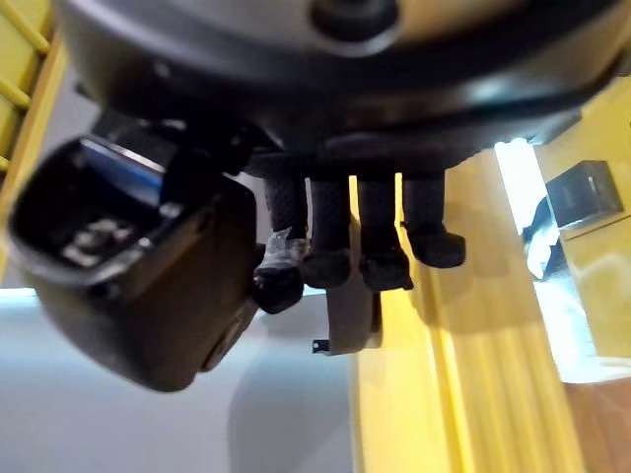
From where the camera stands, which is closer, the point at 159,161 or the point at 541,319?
the point at 159,161

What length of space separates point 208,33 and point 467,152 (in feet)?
0.184

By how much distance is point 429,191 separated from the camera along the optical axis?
0.101 m

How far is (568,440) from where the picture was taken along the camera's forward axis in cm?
10.2

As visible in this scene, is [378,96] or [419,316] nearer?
[378,96]

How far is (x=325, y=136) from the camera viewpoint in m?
0.056

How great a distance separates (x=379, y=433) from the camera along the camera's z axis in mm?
202

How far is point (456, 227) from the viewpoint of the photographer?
0.117 meters

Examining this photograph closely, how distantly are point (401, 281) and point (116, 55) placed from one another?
0.091 meters

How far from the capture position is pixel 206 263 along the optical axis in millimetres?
63

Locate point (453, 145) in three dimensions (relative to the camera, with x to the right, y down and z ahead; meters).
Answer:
(0.027, -0.020, 0.061)

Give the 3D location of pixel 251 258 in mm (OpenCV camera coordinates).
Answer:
(-19, 4, 81)

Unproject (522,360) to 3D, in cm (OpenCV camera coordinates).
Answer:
(7.0, 4.1, 10.6)

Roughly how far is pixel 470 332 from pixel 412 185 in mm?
56

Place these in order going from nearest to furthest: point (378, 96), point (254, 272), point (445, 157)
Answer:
point (378, 96), point (445, 157), point (254, 272)

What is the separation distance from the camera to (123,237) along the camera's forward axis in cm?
4.8

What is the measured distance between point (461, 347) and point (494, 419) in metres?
0.024

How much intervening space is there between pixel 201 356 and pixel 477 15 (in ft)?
0.276

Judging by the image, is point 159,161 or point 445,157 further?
point 445,157

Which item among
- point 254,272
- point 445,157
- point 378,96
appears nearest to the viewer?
point 378,96

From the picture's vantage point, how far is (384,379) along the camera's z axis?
18.8 cm

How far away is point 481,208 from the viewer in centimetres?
12.0
